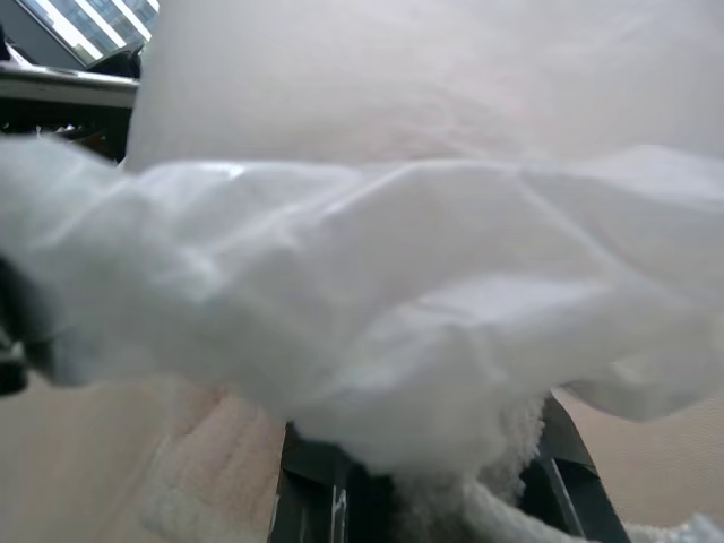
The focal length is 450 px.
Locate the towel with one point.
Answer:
[498,451]

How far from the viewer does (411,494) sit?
64 millimetres

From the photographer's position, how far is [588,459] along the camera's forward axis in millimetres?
61
